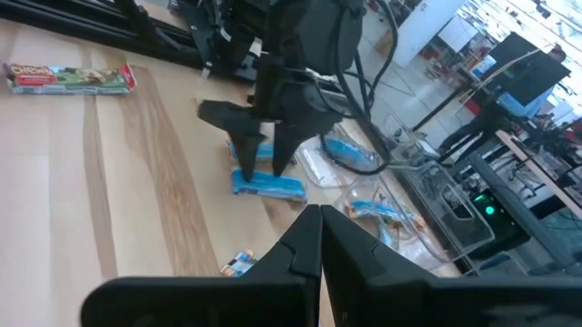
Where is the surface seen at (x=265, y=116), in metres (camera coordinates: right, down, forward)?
(-0.032, -0.056, 0.344)

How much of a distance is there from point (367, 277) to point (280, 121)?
315 millimetres

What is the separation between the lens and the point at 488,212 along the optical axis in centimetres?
277.3

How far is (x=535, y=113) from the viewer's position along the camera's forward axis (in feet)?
9.611

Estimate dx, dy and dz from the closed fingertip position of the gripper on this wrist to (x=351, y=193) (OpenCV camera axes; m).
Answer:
(0.095, 0.033, 0.420)

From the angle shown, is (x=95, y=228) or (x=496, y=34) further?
(x=496, y=34)

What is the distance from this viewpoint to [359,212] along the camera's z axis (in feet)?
1.580

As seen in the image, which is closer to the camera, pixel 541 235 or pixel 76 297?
pixel 76 297

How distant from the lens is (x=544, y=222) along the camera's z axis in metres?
2.990

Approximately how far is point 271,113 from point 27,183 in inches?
9.24

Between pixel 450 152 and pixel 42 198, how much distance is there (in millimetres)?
3811

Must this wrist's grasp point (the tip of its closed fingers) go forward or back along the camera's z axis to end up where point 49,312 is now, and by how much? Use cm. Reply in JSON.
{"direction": "forward", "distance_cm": 9.7}

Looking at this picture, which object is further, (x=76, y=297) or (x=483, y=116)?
(x=483, y=116)

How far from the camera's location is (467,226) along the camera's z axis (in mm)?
562

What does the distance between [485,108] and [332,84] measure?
10.014 feet

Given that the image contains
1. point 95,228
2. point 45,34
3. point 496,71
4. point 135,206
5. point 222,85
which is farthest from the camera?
point 496,71

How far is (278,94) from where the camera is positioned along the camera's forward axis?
0.332 m

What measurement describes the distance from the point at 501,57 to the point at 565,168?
4.019 ft

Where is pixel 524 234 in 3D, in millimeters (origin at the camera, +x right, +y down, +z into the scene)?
(2054, 619, 2591)

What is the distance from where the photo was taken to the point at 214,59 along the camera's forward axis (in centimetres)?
51.6

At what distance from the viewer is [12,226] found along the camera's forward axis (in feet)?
0.740

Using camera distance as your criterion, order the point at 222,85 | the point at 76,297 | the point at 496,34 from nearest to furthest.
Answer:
the point at 76,297 → the point at 222,85 → the point at 496,34

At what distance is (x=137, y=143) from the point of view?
0.340m

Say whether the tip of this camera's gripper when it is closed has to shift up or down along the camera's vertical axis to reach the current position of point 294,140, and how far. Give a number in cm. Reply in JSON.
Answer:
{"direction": "up", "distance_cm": 5.1}

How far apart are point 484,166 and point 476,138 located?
399 mm

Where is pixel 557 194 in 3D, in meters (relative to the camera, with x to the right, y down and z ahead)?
(2.185, 0.245, 2.407)

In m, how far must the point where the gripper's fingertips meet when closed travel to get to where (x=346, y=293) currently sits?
0.040
